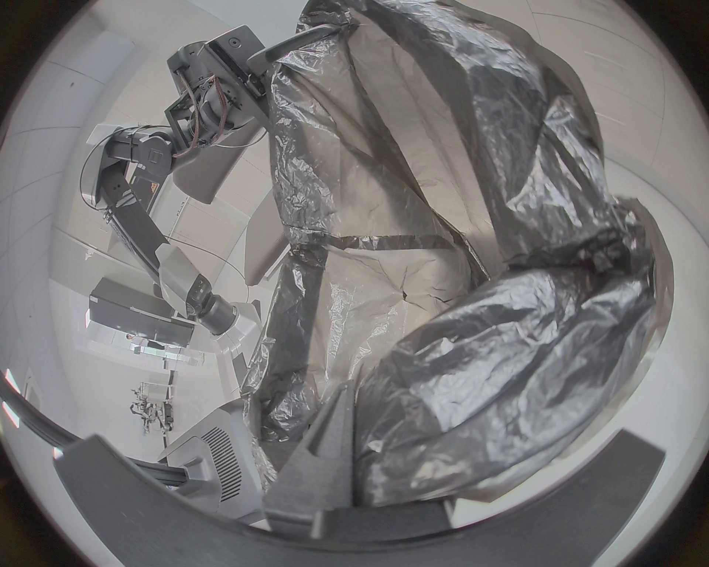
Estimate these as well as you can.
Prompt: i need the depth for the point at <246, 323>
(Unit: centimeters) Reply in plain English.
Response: The z-distance from the camera to the point at <246, 323> is 41.4 cm.

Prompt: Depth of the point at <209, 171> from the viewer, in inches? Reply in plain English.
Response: Measured from the camera, the point at <209, 171> is 19.4 in away.

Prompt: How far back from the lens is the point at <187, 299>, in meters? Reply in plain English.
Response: The range from the camera to the point at <187, 299> is 0.320 m.

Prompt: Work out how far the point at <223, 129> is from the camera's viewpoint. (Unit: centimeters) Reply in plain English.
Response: The point at <223, 129> has a depth from the camera of 13.2 cm.

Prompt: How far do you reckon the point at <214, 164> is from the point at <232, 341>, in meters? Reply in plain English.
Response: The estimated distance from the point at <232, 341> to the point at <214, 164> is 0.577 m.

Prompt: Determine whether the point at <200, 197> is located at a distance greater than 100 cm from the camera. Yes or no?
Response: No.

